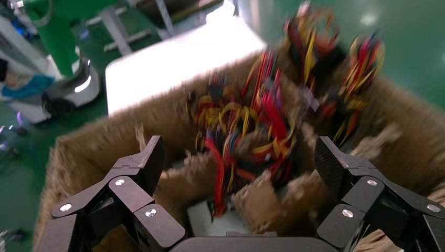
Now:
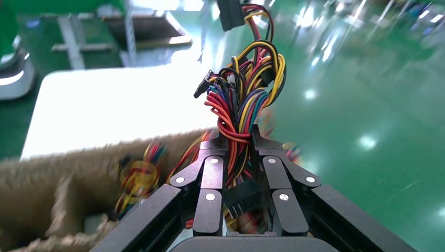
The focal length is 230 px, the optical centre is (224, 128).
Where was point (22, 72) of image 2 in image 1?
[90, 76]
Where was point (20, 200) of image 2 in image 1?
[118, 153]
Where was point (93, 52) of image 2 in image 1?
[137, 41]
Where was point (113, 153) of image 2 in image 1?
[178, 95]
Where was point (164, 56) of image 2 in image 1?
[199, 20]
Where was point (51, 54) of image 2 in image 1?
[105, 54]
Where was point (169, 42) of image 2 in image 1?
[199, 5]
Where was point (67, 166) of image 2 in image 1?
[143, 116]
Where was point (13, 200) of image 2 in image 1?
[113, 154]
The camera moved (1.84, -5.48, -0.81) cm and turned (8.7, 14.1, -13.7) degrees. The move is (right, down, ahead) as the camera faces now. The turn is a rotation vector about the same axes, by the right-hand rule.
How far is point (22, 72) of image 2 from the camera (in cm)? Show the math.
Same point in image 1: (90, 76)
Lens distortion: small
Without the rotation = (90, 76) rotated by (-8.7, -14.1, 13.7) degrees = (23, 63)
Shift in y = 63 - 72 = -9 px, too small to triangulate
Depth: about 148.7 cm
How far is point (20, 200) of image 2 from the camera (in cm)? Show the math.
Same point in image 1: (118, 153)
Lens distortion: small
Without the rotation = (118, 153) rotated by (-8.7, -14.1, 13.7) degrees = (27, 158)
Shift in y = 158 - 200 = -42 px
Pixels from centre = 158 - 128 = 30 px
Depth = (focal length * move down - pixels from centre * move ahead) / shift = (230 * (-5.48) - 30 * (-0.81)) / (-42) = (-1260.4 - (-24.3)) / (-42) = -1236.1 / (-42) = 29.4 cm
